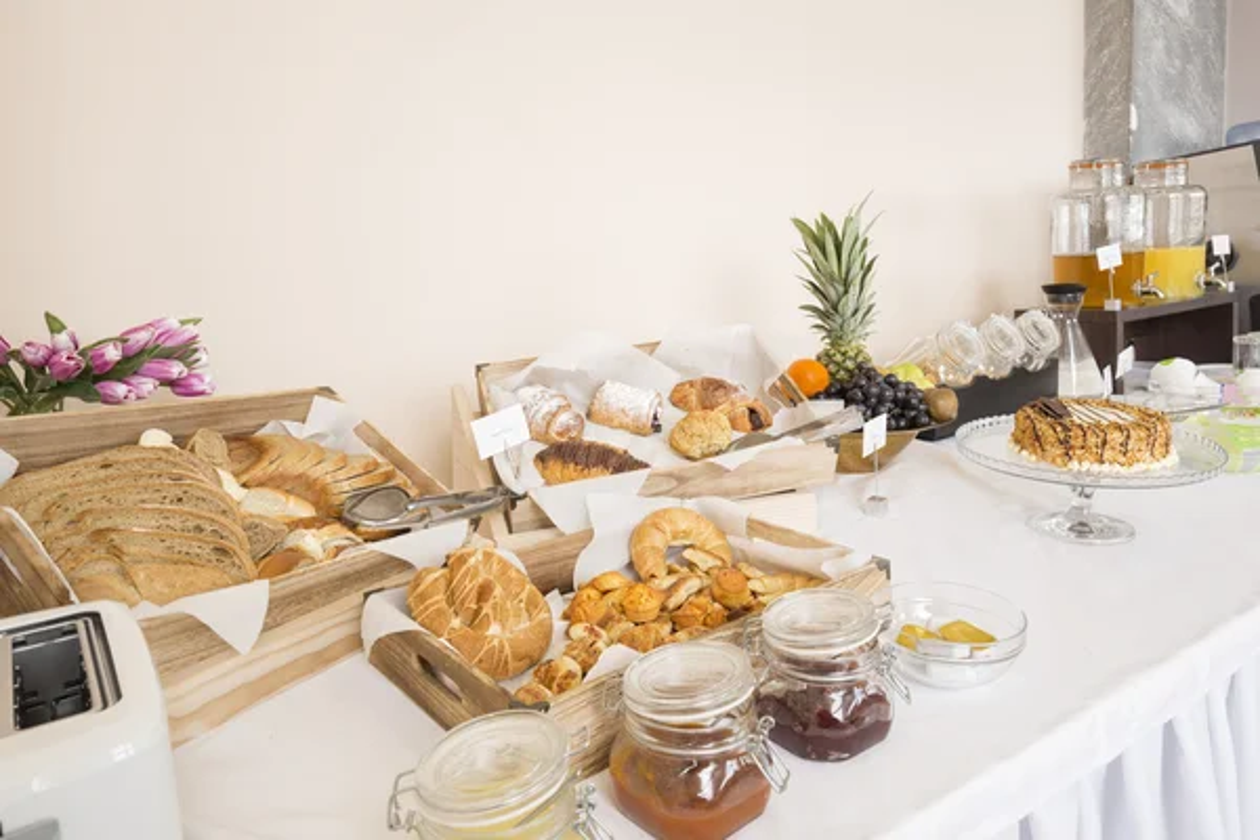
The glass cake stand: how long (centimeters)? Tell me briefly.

28.2 centimetres end to end.

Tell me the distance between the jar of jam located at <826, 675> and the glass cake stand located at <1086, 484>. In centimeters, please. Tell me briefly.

Roughly 51.4 centimetres in a straight line.

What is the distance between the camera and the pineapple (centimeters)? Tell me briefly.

About 147.7 centimetres from the camera.

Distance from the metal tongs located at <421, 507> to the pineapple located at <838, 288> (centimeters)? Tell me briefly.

The distance is about 76.5 centimetres.

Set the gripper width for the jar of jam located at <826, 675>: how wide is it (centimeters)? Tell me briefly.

That'd be about 9.2 centimetres.

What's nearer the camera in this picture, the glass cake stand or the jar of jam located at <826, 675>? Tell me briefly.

Should be the jar of jam.

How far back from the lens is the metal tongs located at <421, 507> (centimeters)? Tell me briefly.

I'd estimate 96.5 centimetres.

